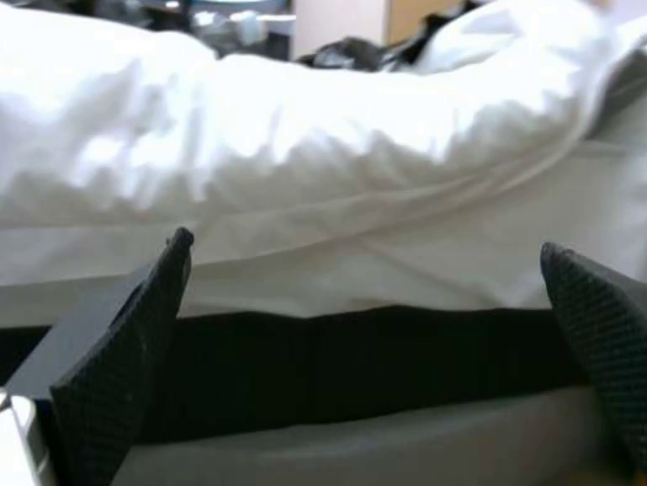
**distance camera pixel (46, 189)
In millimeters, please. Leave out the unit.**
364

**Give an estimate of the distance between pixel (225, 228) and pixel (46, 189). In millimeters, please. Leave out the unit.**
156

**Can you estimate how far pixel (611, 451) is from pixel (135, 72) (millimeters)? Leave out the unit.**
990

**Work out how far pixel (160, 415) is from the camera's viewpoint. In millimeters, please. Leave out the unit.**
491

**Along the viewing direction, how far away is pixel (135, 72) (millimeters)? Leave out the unit.**
403

